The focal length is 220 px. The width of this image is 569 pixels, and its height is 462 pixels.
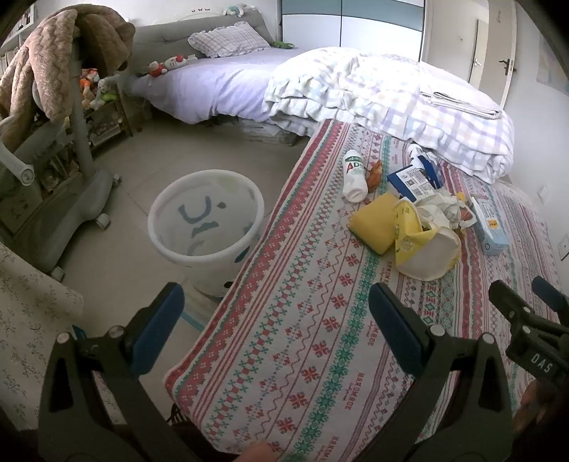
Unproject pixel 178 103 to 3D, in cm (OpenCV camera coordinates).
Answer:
(-50.3, -61.9, 92.5)

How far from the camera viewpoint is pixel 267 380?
6.35 inches

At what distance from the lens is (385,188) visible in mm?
331

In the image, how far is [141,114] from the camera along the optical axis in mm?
1288

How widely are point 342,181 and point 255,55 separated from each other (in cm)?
130.5

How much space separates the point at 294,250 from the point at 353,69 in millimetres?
518

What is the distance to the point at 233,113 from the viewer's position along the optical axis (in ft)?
2.480

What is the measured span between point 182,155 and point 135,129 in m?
0.747

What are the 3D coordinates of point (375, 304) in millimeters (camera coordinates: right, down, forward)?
(50, 41, 96)

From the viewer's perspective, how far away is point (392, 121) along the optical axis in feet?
1.278

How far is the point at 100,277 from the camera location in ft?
1.781

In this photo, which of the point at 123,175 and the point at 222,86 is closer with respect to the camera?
the point at 222,86

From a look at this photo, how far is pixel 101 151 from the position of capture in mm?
1125

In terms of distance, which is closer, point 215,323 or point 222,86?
point 215,323

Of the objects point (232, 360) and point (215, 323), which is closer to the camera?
point (232, 360)

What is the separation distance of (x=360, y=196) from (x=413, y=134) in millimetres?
231

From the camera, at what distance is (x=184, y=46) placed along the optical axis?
1.081 metres
